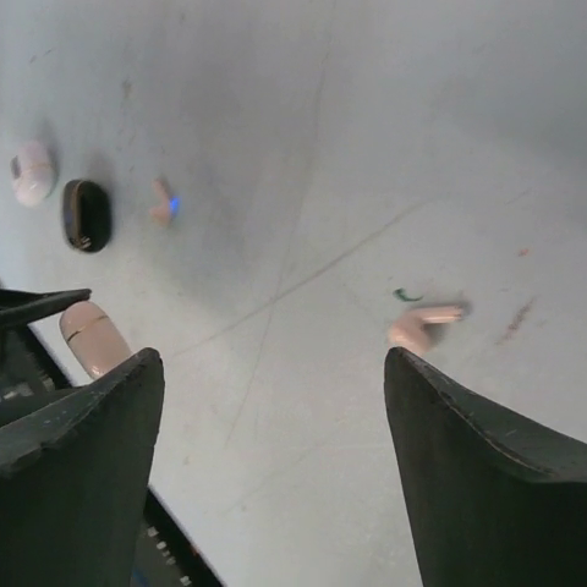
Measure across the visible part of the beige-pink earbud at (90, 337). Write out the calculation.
Real size ≈ 2.2 cm
Edge pixels: (72, 350), (112, 323)
Apparent size = sqrt((112 - 72)^2 + (350 - 323)^2) = 48 px
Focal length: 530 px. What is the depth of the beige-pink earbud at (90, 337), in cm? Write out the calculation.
Distance = focal length * real size / apparent size = 530 * 2.2 / 48 = 24.3 cm
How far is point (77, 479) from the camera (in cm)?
8.5
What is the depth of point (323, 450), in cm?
27.0
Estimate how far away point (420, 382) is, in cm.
11.1
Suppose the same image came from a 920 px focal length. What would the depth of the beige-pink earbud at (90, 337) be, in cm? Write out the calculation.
Distance = focal length * real size / apparent size = 920 * 2.2 / 48 = 42.2 cm
